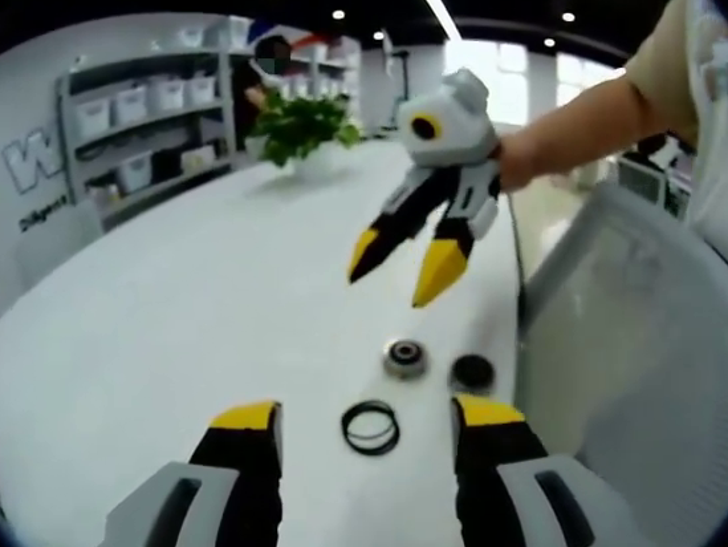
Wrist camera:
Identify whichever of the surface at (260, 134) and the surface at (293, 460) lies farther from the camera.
The surface at (260, 134).
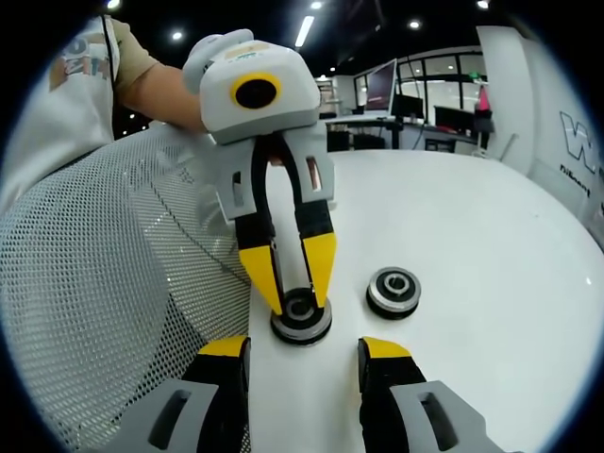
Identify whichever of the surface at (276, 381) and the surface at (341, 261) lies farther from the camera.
The surface at (341, 261).
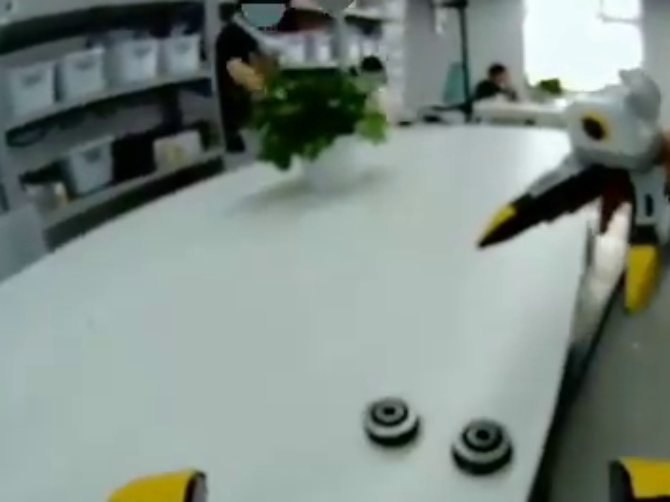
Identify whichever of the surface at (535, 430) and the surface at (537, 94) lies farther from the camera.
The surface at (537, 94).
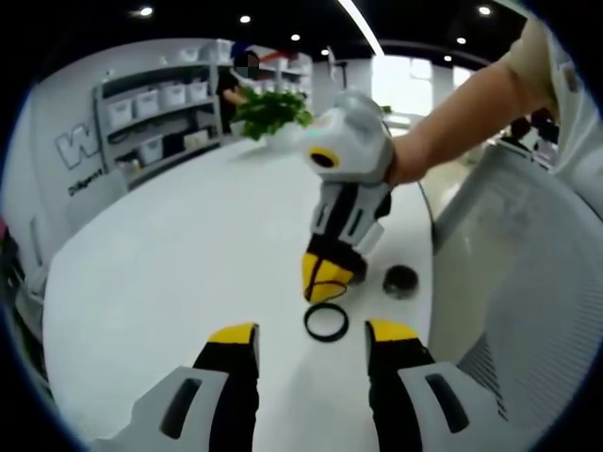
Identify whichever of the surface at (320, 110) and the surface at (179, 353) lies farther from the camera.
The surface at (320, 110).
